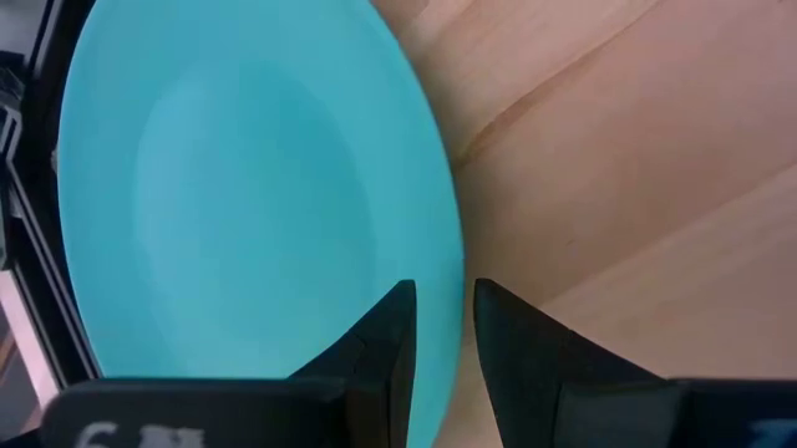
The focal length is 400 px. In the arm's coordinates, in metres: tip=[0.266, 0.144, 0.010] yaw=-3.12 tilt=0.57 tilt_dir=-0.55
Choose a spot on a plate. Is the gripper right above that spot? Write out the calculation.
Plate: pixel (255, 188)
Where the gripper would land: (463, 286)
Offset right in the picture ~ -0.094 m
Offset up in the picture ~ 0.033 m
Picture right, in the arm's axes = (cos(yaw), sin(yaw)) = (cos(-3.12), sin(-3.12)) = (-1.000, -0.022)
Picture up, in the arm's axes = (-sin(yaw), cos(yaw)) = (0.022, -1.000)
Move = offset right * picture right + offset up * picture up = -0.094 * (-1.000, -0.022) + 0.033 * (0.022, -1.000) = (0.095, -0.031) m
Goal = tip + move = (0.266, 0.144) + (0.095, -0.031) = (0.361, 0.113) m
Distance to move = sqrt(0.095**2 + (-0.031)**2) = 0.100 m
Lined up (within 0.02 m)? 0.100 >= 0.02, so no
